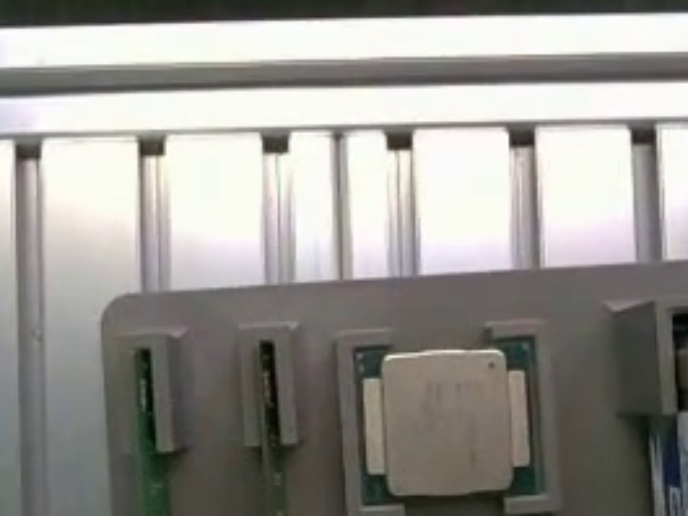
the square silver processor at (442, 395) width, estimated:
4 cm
